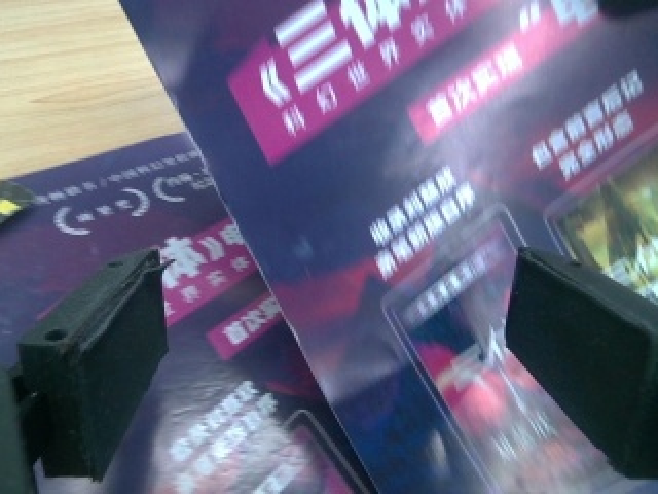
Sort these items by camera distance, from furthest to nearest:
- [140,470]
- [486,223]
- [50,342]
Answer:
[486,223]
[140,470]
[50,342]

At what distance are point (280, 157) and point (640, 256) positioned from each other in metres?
0.100

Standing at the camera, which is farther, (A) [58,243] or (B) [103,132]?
(B) [103,132]

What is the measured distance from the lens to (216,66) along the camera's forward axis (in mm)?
111

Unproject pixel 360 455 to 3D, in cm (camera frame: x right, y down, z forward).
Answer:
(0.7, 5.1, 10.9)

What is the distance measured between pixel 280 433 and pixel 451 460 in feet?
0.140

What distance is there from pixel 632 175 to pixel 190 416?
133 millimetres

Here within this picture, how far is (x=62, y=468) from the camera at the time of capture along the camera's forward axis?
6.4 centimetres

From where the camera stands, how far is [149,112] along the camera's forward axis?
22.7cm

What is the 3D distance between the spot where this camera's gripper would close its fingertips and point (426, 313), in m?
0.027

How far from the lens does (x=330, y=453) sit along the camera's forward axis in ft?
0.370

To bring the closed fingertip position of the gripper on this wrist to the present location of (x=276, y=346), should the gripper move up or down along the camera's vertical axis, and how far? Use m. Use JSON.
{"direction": "down", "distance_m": 0.021}

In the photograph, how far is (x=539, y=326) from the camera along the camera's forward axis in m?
0.088

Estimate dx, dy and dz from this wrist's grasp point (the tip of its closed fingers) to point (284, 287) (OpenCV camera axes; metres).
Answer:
(-0.010, 0.002, -0.004)

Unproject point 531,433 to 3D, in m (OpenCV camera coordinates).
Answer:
(0.051, 0.047, 0.117)

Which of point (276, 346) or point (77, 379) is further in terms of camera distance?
point (276, 346)

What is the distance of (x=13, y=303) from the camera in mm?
116

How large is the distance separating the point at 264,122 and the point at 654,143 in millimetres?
105

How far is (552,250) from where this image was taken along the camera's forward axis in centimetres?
12.4

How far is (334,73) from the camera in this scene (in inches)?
4.51

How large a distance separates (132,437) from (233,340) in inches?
1.41

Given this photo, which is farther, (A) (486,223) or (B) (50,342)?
(A) (486,223)

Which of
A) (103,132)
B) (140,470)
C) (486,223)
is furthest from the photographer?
(103,132)

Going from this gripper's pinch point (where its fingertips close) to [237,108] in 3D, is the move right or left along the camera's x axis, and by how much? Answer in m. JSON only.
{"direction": "left", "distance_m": 0.022}

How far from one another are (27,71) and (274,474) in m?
0.250

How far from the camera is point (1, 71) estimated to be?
0.746ft

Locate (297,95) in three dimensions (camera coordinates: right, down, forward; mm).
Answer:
(-8, -38, 113)
